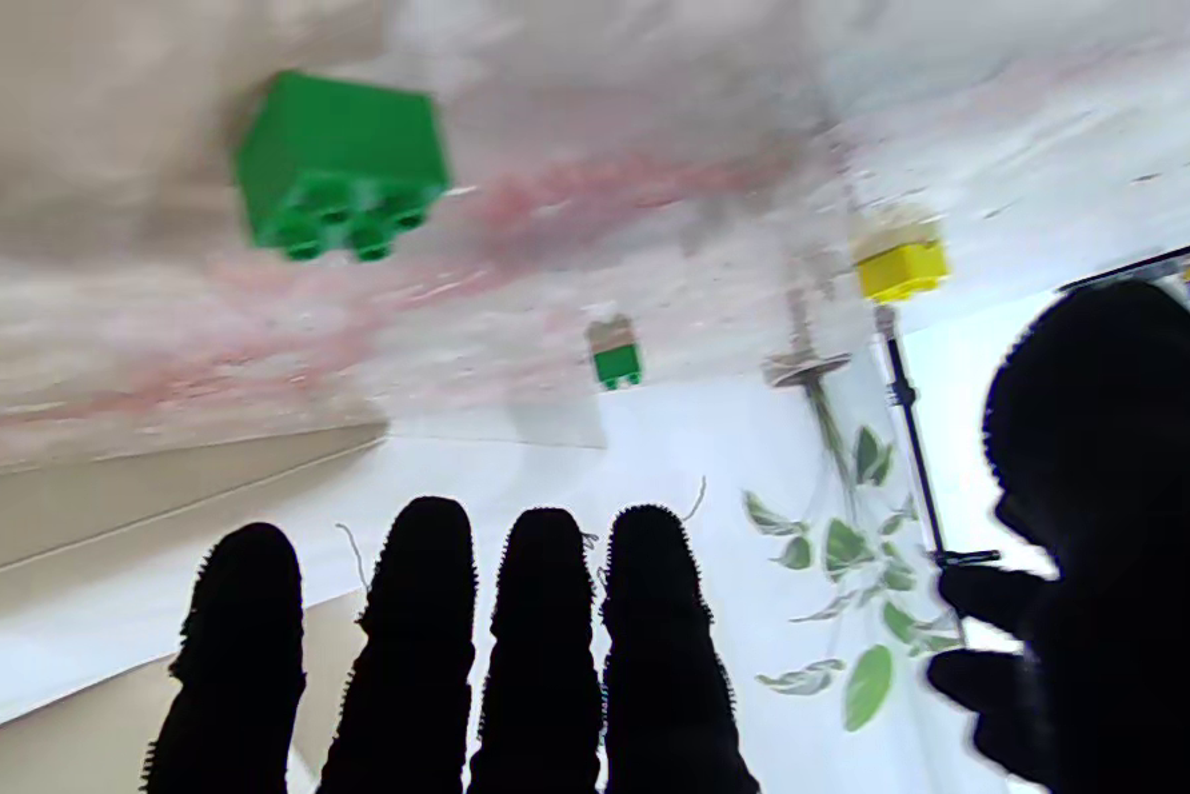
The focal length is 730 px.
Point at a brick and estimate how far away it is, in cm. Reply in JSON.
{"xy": [339, 164], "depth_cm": 13.0}
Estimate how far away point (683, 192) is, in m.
0.232
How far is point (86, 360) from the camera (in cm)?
26.2
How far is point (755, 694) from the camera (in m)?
0.775
